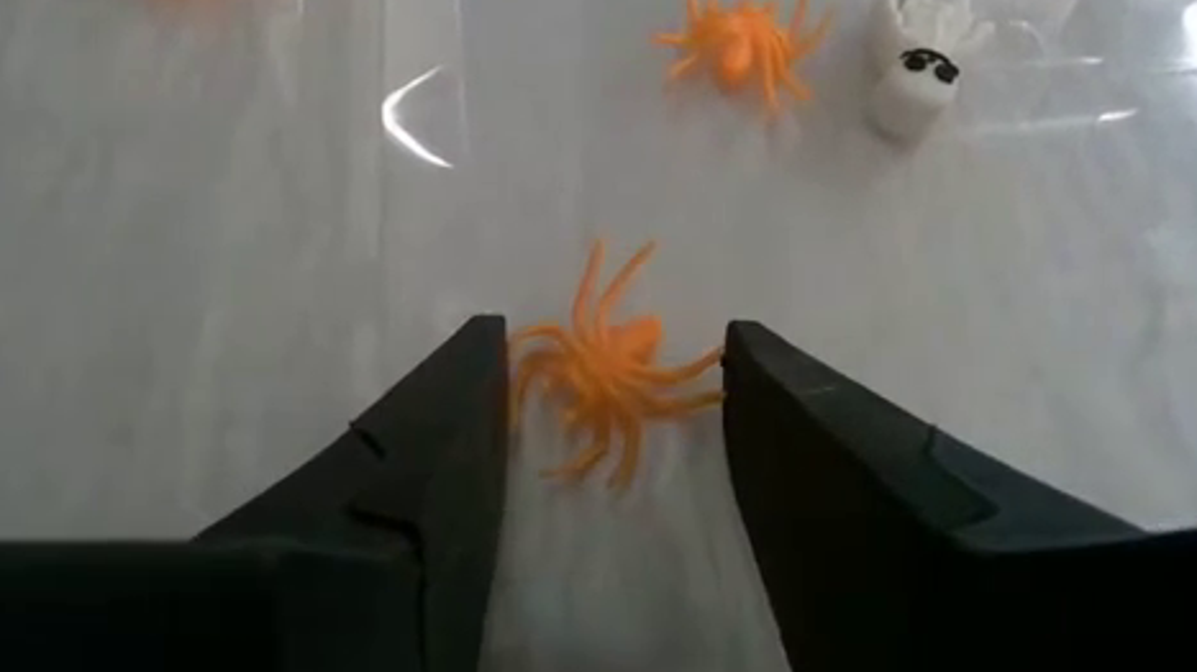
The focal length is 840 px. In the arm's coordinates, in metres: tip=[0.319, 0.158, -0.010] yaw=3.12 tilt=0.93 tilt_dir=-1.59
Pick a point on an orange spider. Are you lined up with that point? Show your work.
Orange spider: pixel (611, 383)
Going straight down, the gripper lands at: (631, 377)
Error right in the picture ≈ -0.003 m
Error up in the picture ≈ -0.001 m
Picture right, in the arm's axes = (cos(yaw), sin(yaw)) = (cos(3.12), sin(3.12)) = (-1.000, 0.022)
Picture up, in the arm's axes = (-sin(yaw), cos(yaw)) = (-0.022, -1.000)
Move = error right · picture right + error up · picture up = -0.003 · (-1.000, 0.022) + (-0.001) · (-0.022, -1.000) = (0.003, 0.001) m
Target = tip + move = (0.319, 0.158) + (0.003, 0.001) = (0.322, 0.159) m
Length of the move = √(0.003² + 0.001²) = 0.003 m
Lined up (within 0.02 m)? 0.003 < 0.02, so yes
